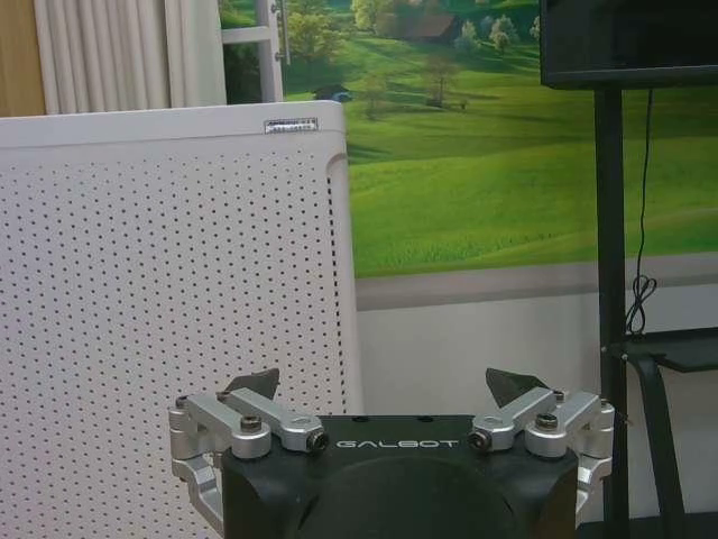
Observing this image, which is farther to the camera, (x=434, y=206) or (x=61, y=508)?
(x=434, y=206)

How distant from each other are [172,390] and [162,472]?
0.391ft

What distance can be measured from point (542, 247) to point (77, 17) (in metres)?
1.183

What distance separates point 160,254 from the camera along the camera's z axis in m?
0.592

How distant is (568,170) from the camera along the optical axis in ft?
3.679

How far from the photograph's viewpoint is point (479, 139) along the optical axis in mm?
1110

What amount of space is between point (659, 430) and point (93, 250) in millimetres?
1074

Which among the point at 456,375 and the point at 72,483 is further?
the point at 456,375

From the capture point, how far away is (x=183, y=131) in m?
0.584

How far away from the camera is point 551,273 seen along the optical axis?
1.144 m

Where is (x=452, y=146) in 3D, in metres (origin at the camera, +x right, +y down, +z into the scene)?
(0.235, -0.329, 1.110)

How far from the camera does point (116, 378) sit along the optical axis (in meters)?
0.602

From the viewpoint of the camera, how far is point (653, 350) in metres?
0.964

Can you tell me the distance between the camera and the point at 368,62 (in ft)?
3.570

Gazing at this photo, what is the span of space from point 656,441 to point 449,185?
718 millimetres

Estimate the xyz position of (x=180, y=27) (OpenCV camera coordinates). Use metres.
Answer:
(-0.385, -0.536, 0.940)

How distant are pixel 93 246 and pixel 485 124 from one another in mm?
917

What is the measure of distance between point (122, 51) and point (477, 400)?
1.170 metres

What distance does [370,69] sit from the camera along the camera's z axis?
1089 mm

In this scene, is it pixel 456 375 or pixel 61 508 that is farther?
pixel 456 375

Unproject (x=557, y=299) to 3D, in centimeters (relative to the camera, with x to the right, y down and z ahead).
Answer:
(51.7, 5.8, 115.1)
